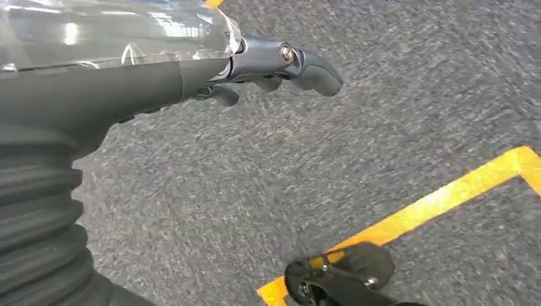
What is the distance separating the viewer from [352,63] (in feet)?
2.03
